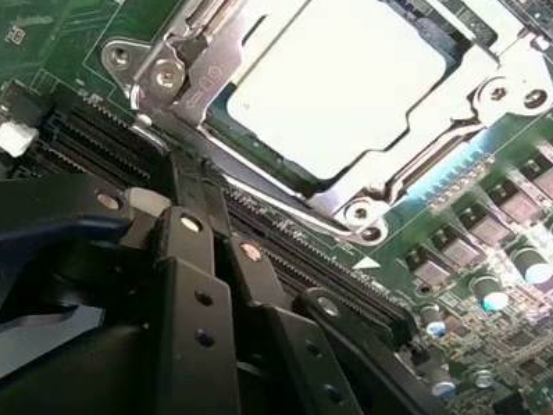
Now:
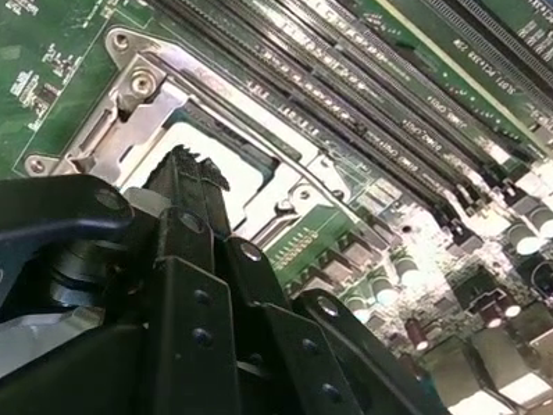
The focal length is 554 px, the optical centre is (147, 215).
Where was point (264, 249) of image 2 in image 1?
[423, 177]
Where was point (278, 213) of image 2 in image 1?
[452, 124]
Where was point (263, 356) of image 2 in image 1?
on the gripper
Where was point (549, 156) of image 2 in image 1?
out of view
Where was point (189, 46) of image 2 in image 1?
out of view
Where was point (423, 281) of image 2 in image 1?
out of view
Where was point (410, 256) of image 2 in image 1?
out of view
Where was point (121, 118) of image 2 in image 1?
out of view
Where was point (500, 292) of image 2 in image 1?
out of view
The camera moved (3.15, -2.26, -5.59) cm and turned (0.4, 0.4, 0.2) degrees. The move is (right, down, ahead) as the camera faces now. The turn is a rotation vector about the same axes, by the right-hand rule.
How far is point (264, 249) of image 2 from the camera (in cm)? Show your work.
In image 1: (423, 177)
Lens distortion: small
Corrected for the turn = (423, 177) rotated by (-0.4, -0.4, -0.2) degrees = (418, 180)
Parallax in x = 418 - 264 = 154 px
Pixels from centre = 418 - 147 = 271 px
Depth = (focal length * move right - pixels from centre * move ahead) / parallax = (554 * 3.15 - 271 * (-5.59)) / 154 = (1745.1 - (-1514.89)) / 154 = 3259.99 / 154 = 21.2 cm
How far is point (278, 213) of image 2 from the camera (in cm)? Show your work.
In image 1: (452, 124)
Lens distortion: small
Corrected for the turn = (452, 124) rotated by (-0.4, -0.4, -0.2) degrees = (446, 127)
Parallax in x = 446 - 278 = 168 px
Pixels from centre = 446 - 147 = 299 px
Depth = (focal length * move right - pixels from centre * move ahead) / parallax = (554 * 3.15 - 299 * (-5.59)) / 168 = (1745.1 - (-1671.41)) / 168 = 3416.51 / 168 = 20.3 cm
